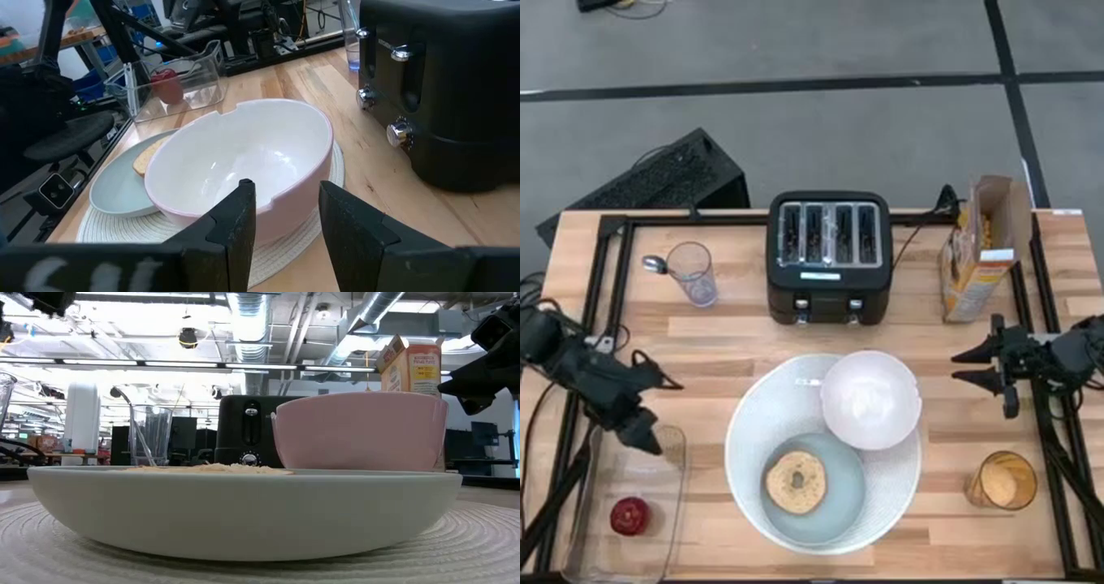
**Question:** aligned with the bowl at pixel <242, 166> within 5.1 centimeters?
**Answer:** nope

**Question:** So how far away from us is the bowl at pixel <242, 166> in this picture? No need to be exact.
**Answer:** 35 centimeters

